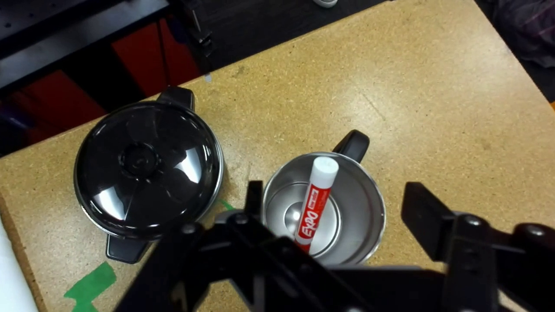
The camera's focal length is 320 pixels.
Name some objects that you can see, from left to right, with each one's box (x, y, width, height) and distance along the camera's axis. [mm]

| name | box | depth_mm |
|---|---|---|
| green tape | [64, 262, 52, 50] | 293 |
| black pot lid | [74, 101, 149, 139] | 245 |
| silver metal pot | [261, 130, 124, 135] | 284 |
| red and white marker | [295, 156, 44, 97] | 225 |

